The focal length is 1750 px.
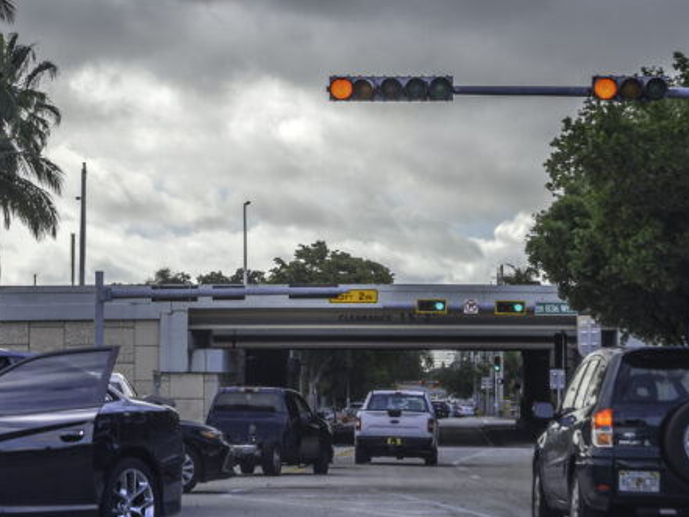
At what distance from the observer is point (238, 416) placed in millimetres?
32204

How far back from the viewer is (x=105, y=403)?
13281 mm

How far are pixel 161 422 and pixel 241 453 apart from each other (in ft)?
59.5

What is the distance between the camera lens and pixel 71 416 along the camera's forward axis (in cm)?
1288

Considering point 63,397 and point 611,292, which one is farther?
point 611,292

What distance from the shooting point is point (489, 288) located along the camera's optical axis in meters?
65.3

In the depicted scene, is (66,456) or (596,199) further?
(596,199)

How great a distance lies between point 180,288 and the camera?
159 feet

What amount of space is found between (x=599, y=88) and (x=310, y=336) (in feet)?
170

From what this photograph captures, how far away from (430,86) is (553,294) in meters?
43.4

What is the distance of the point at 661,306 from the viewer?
1561 inches

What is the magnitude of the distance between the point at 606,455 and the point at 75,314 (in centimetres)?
5059

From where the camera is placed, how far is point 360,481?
29.4 m

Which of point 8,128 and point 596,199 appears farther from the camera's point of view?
point 8,128

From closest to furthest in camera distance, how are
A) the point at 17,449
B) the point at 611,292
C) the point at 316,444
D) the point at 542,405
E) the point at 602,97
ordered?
the point at 17,449, the point at 542,405, the point at 602,97, the point at 316,444, the point at 611,292

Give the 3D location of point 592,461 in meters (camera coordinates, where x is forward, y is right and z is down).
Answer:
(14.60, 2.02, 1.66)

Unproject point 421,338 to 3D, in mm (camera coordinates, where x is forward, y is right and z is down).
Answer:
(75970, 3259, 3423)

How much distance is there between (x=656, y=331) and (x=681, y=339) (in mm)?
609

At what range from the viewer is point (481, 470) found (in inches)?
1468

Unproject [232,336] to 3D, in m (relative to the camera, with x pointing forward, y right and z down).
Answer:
(72.81, -4.67, 3.25)

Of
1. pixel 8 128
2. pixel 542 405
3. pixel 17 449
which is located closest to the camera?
pixel 17 449

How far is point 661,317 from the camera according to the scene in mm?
40487

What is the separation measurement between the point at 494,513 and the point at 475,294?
44.8 meters
